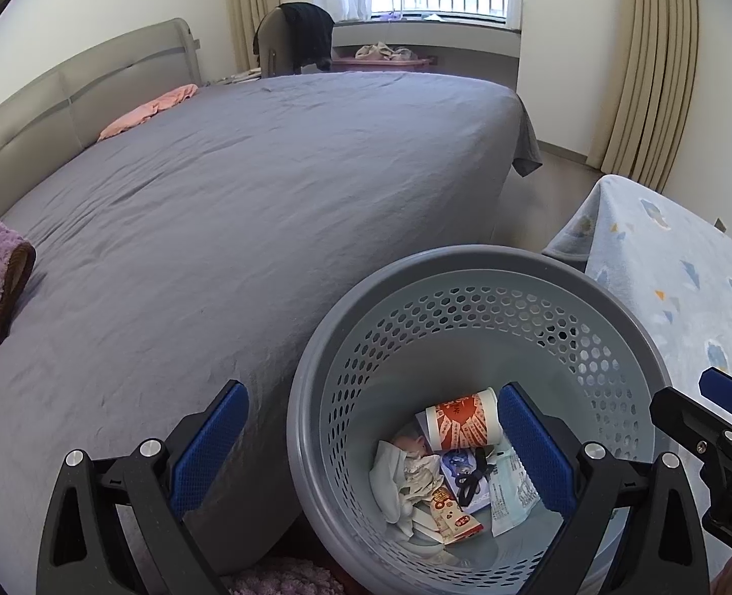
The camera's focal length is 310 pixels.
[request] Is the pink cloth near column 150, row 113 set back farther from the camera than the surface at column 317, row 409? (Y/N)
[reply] Y
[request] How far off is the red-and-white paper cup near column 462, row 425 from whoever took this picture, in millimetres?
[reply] About 304 millimetres.
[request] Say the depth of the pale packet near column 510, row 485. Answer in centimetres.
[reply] It's 27.3 centimetres away.
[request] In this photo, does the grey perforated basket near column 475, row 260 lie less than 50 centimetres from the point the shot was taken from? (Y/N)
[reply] Y
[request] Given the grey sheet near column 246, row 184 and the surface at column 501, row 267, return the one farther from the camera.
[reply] My answer is the grey sheet near column 246, row 184.
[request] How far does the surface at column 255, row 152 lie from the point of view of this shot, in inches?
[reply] Approximately 15.4 inches.
